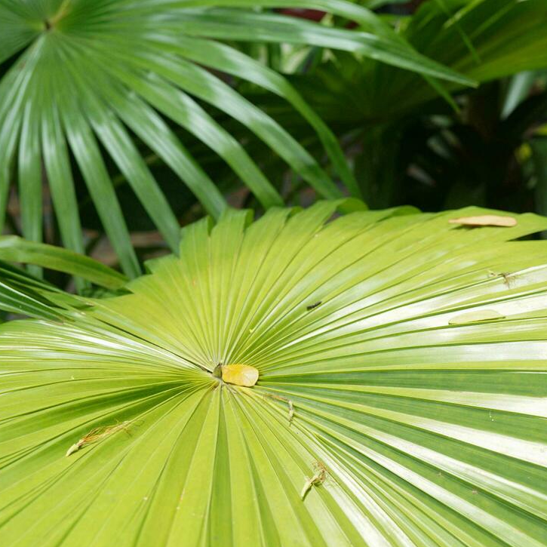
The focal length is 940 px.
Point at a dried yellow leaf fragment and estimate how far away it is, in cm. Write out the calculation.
Location: (484, 221)
Edges: (447, 221), (515, 221)
Size in pixels = 515 - 447 = 68 px
Physical size ≈ 5.5 cm
Distance from the camera = focal length · physical size / size in pixels = 940 · 5.5 / 68 = 76.0 cm
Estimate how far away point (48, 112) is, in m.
0.925
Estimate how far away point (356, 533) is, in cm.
50.9
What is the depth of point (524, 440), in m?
0.536
